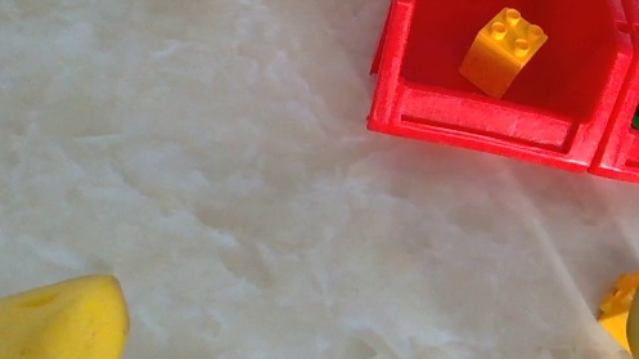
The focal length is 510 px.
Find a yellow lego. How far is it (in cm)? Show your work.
Location: (508, 41)
Edges: (475, 84), (525, 20)
Size in pixels = sqrt((525 - 475)^2 + (84 - 20)^2) = 81 px
Physical size ≈ 4.7 cm
Distance = focal length * physical size / size in pixels = 510 * 4.7 / 81 = 29.6 cm
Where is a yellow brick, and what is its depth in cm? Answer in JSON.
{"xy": [615, 309], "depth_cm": 24.4}
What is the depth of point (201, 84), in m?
0.280
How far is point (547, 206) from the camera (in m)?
0.282
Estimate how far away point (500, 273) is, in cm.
25.6
